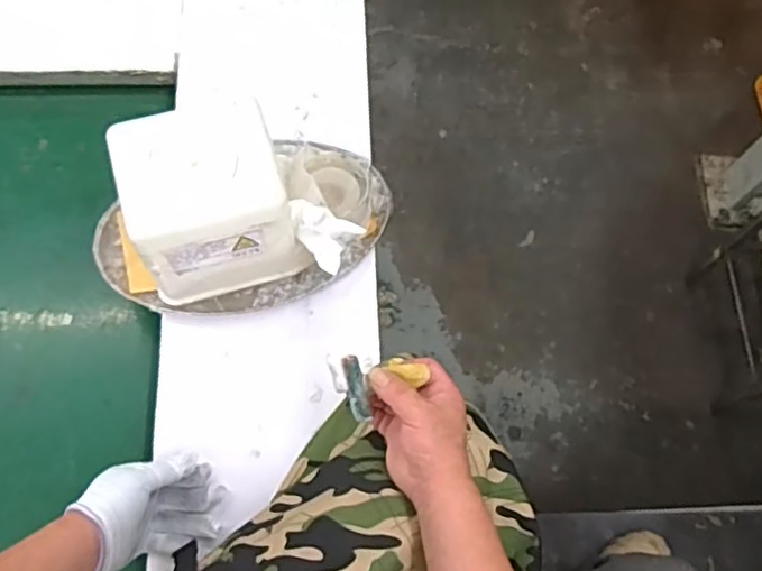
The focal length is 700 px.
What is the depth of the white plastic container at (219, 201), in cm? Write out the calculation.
Opposite edges: (181, 109), (230, 292)
Actual size ≈ 19.9 cm
Apparent size = √((230 - 181)² + (292 - 109)²) = 189 px
Distance = focal length · actual size / apparent size = 700 · 19.9 / 189 = 73.7 cm
